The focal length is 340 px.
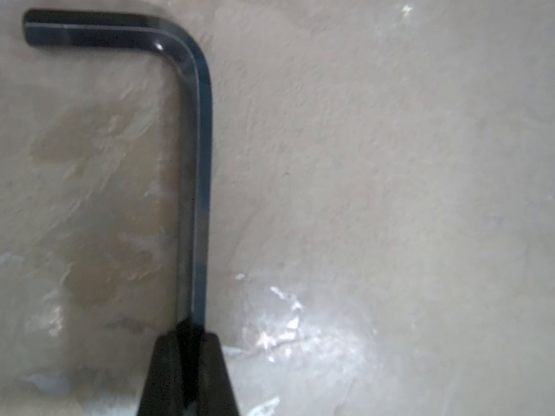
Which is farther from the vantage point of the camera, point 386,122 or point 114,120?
point 386,122

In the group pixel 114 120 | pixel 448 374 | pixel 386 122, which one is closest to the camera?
pixel 114 120

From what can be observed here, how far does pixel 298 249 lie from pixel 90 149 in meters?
0.065

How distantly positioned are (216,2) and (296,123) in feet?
0.122

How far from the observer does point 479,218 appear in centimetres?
12.3

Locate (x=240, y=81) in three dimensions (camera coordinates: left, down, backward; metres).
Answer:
(0.010, -0.032, -0.088)

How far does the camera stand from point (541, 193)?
0.128 m

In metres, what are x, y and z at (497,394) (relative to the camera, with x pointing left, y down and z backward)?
(-0.068, 0.055, -0.141)

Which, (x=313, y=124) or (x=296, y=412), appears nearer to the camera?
(x=313, y=124)

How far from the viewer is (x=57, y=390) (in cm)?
9.0

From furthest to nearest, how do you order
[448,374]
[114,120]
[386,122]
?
1. [448,374]
2. [386,122]
3. [114,120]

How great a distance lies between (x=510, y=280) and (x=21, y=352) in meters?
0.150

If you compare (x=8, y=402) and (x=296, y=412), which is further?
(x=296, y=412)

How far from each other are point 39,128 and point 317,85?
0.076 m

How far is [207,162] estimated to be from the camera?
0.088 m

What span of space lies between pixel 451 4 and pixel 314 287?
8.4 cm

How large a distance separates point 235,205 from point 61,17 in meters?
0.064

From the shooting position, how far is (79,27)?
0.068m

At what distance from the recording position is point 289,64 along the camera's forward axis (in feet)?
0.300

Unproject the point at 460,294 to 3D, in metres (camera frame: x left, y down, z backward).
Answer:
(-0.054, 0.024, -0.127)

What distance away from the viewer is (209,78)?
3.27 inches

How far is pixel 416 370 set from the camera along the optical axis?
129 mm

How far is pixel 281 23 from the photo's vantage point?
0.088 meters
